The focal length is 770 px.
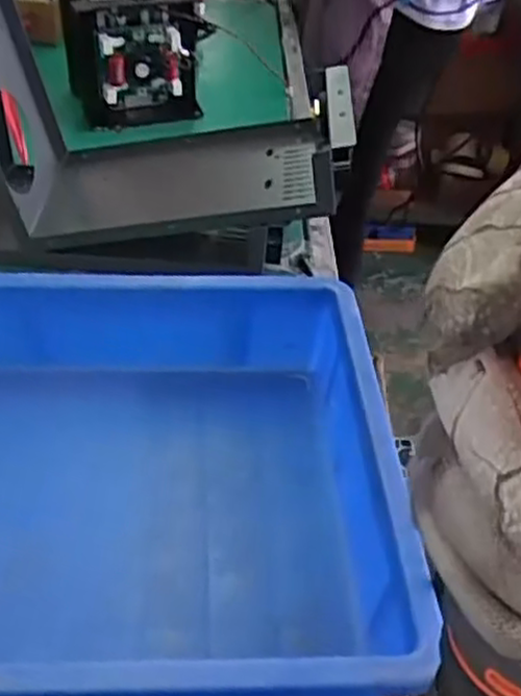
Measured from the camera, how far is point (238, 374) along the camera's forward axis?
1.871 ft

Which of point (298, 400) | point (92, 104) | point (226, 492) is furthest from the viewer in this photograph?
point (92, 104)

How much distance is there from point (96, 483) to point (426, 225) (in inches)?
68.73

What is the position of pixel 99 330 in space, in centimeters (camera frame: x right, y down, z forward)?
(-11.5, -1.2, 54.5)

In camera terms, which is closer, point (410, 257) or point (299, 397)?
point (299, 397)

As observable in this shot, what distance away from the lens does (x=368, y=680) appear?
0.325 meters

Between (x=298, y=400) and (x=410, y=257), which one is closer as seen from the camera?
(x=298, y=400)

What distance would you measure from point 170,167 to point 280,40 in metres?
0.524

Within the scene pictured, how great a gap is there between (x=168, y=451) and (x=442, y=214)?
1.693 meters

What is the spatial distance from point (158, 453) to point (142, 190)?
354mm

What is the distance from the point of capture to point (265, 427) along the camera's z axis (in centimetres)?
54.0

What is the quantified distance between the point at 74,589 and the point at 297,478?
159 millimetres

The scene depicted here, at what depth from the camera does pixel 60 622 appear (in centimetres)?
42.3

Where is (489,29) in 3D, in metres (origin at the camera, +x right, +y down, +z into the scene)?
(0.519, -0.724, 1.818)

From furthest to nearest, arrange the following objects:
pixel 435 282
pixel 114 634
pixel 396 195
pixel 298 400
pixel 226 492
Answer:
pixel 396 195
pixel 298 400
pixel 226 492
pixel 114 634
pixel 435 282

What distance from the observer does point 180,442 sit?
0.527 meters

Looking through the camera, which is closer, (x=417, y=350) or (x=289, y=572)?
(x=289, y=572)

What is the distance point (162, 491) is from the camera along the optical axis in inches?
19.29

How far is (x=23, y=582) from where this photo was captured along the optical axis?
43.1cm

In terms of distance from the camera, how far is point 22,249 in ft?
2.151

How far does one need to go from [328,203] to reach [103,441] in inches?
10.28

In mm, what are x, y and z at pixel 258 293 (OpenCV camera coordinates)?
(-1, -38, 534)

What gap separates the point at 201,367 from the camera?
56.7 centimetres
